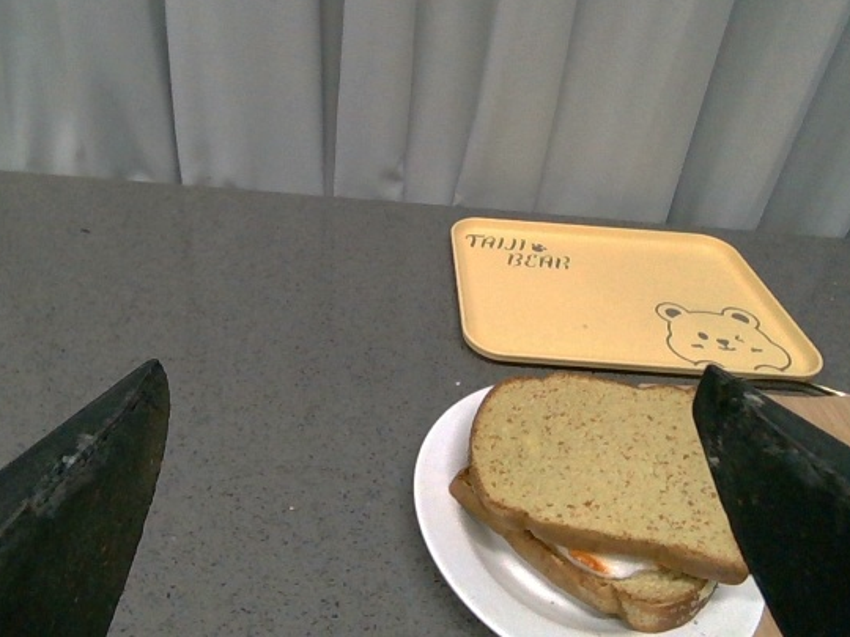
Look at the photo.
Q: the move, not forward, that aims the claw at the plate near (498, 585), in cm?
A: 5.9 cm right, 24.7 cm down.
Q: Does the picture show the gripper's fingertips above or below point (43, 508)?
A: Above.
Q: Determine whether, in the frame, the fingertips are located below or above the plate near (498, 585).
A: Above.
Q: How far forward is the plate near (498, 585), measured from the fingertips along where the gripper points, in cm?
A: About 12.5 cm.
